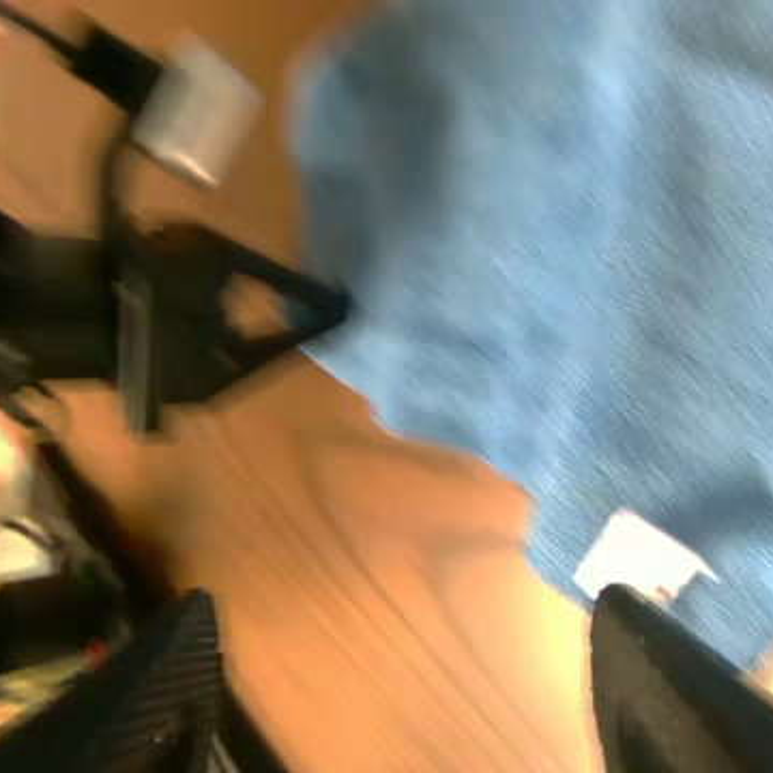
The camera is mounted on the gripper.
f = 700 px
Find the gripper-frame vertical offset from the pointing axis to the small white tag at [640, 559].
Down 0.07 meters
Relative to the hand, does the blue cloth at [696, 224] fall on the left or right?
Right
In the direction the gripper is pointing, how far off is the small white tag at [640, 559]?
Approx. 0.10 meters
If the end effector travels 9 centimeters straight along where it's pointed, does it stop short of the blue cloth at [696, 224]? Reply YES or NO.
YES
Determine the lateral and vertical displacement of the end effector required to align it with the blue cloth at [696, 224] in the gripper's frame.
Right 0.09 meters; up 0.03 meters
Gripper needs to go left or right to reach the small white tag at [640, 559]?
Right
